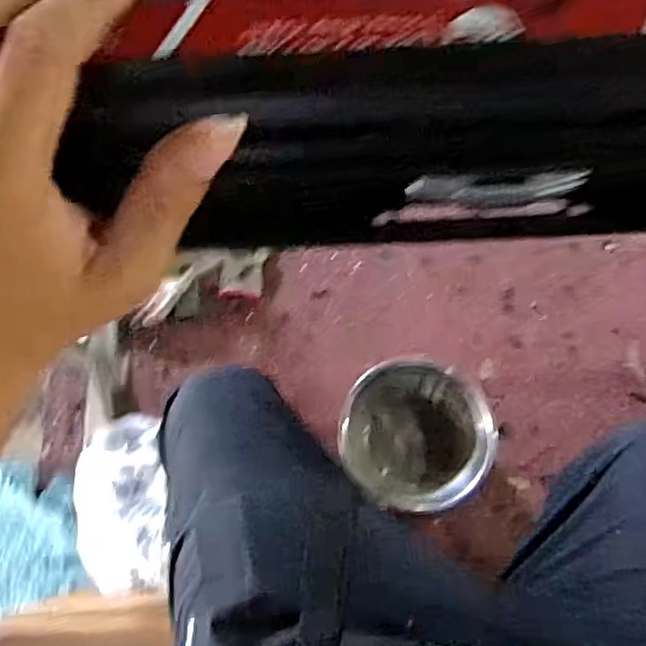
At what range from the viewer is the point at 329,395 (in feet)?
3.96

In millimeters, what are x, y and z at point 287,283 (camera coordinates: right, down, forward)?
(-66, -73, 1222)

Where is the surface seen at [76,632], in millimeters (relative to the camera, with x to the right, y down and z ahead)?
(-310, 389, 830)

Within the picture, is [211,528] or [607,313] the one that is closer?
[211,528]

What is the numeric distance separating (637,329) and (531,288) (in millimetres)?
210

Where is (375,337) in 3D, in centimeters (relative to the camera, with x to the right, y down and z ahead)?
(9.6, 2.6, 120.5)

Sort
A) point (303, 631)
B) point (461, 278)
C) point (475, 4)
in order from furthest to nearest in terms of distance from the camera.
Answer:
point (461, 278)
point (303, 631)
point (475, 4)

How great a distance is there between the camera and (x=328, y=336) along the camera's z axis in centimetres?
121.4

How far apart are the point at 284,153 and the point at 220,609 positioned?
16.36 inches

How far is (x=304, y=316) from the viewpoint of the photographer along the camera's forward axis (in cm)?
121.8

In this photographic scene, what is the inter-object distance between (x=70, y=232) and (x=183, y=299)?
1.02 m

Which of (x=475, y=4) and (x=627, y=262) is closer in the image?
(x=475, y=4)

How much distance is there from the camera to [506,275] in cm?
121.9

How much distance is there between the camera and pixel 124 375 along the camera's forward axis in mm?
1186

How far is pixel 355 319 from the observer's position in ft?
3.97

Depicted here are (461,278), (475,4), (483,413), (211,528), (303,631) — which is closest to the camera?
(475,4)

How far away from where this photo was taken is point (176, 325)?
1.22m

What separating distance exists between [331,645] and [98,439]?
0.69 metres

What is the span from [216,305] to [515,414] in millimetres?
572

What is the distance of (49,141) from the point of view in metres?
0.20

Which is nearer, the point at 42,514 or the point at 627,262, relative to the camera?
the point at 42,514

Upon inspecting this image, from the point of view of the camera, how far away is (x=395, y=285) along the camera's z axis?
1199 millimetres

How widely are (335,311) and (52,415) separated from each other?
533 millimetres
